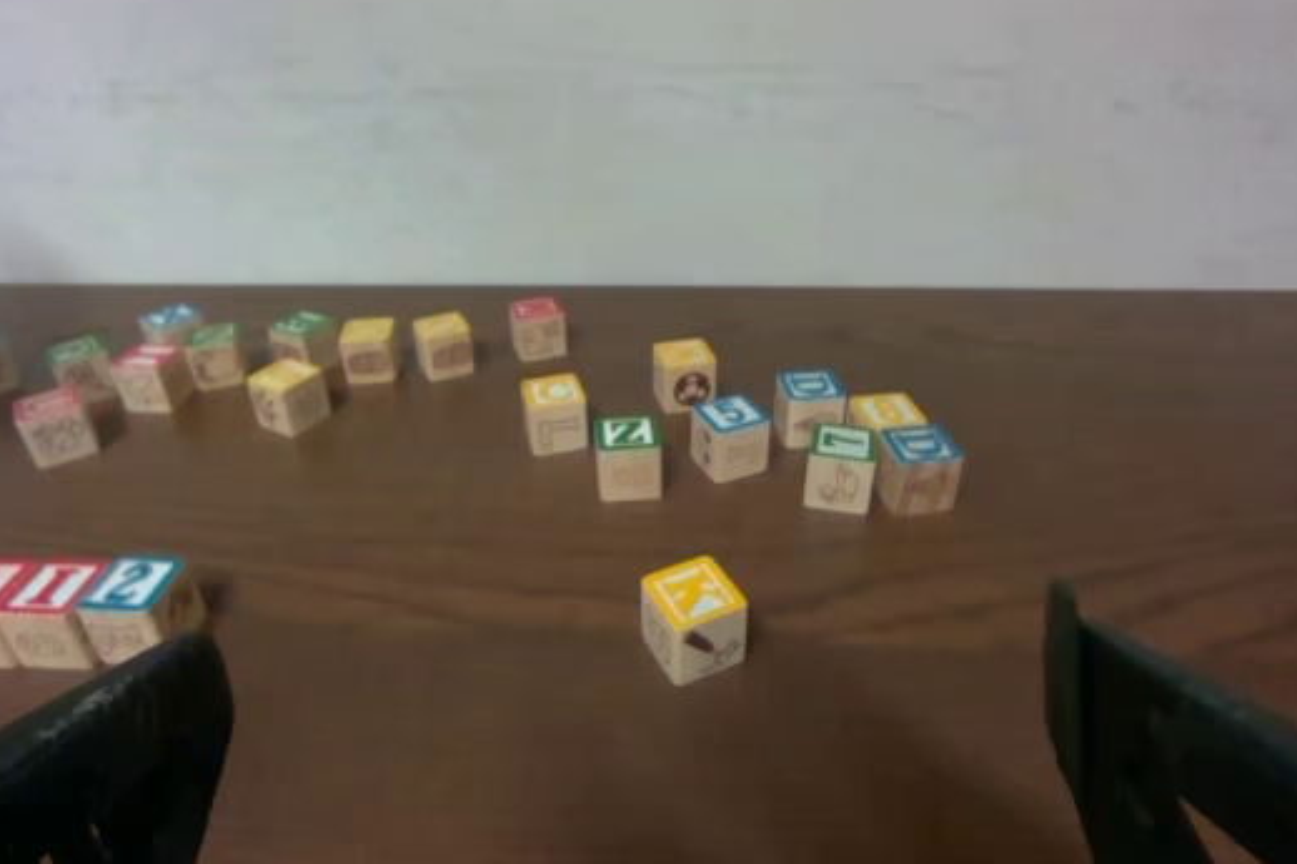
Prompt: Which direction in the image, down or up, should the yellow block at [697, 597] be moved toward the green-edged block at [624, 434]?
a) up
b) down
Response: a) up

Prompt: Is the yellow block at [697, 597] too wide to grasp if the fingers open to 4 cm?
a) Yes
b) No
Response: b) No

